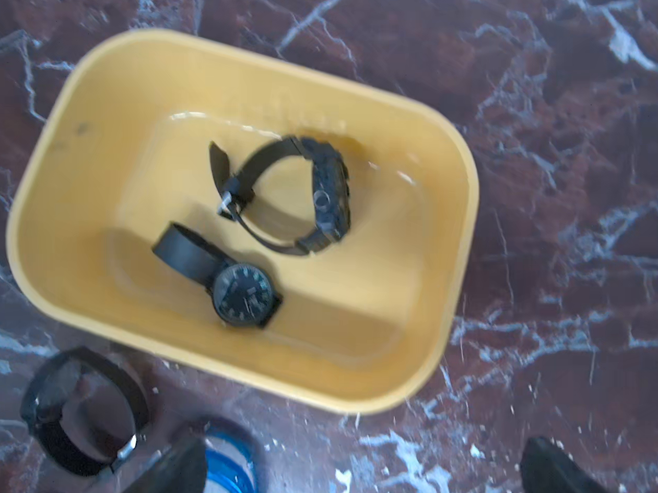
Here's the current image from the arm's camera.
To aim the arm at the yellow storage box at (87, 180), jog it 0.179 m to the left and 0.025 m up.
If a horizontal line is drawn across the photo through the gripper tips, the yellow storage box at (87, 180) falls above it.
